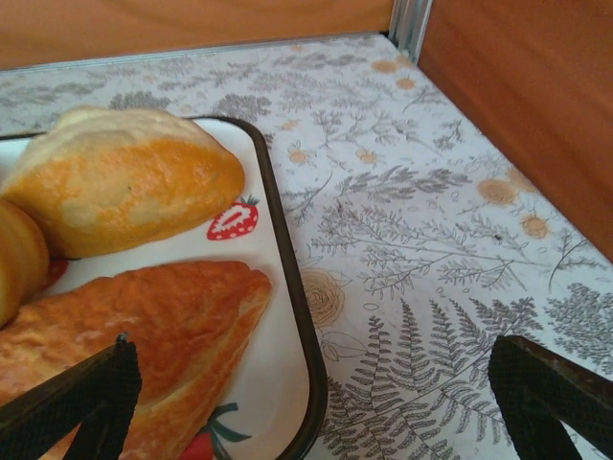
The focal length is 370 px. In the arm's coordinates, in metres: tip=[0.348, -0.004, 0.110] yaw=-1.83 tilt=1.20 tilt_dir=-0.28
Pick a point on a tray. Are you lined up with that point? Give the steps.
Tray: pixel (269, 414)
Where the gripper would land if lowered straight down: (304, 440)
Offset right in the picture ≈ -0.016 m
Offset up in the picture ≈ 0.013 m
Picture right, in the arm's axes = (cos(yaw), sin(yaw)) = (cos(-1.83), sin(-1.83)) = (-0.256, -0.967)
Picture up, in the arm's axes = (-sin(yaw), cos(yaw)) = (0.967, -0.256)
Move = offset right × picture right + offset up × picture up = -0.016 × (-0.256, -0.967) + 0.013 × (0.967, -0.256) = (0.017, 0.012) m
New position = tip + move = (0.348, -0.004) + (0.017, 0.012) = (0.365, 0.008) m
Distance to move = √(0.017² + 0.012²) = 0.021 m
Lined up (within 0.02 m)? 0.021 ≥ 0.02, so no
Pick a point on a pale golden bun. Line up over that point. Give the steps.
Pale golden bun: pixel (113, 181)
Where the gripper would land if lowered straight down: (304, 440)
Offset right in the picture ≈ -0.108 m
Offset up in the picture ≈ 0.117 m
Picture right, in the arm's axes = (cos(yaw), sin(yaw)) = (cos(-1.83), sin(-1.83)) = (-0.256, -0.967)
Picture up, in the arm's axes = (-sin(yaw), cos(yaw)) = (0.967, -0.256)
Move = offset right × picture right + offset up × picture up = -0.108 × (-0.256, -0.967) + 0.117 × (0.967, -0.256) = (0.141, 0.074) m
New position = tip + move = (0.348, -0.004) + (0.141, 0.074) = (0.489, 0.070) m
Distance to move = √(0.141² + 0.074²) = 0.159 m
Lined up already (within 0.02 m)? 0.159 ≥ 0.02, so no
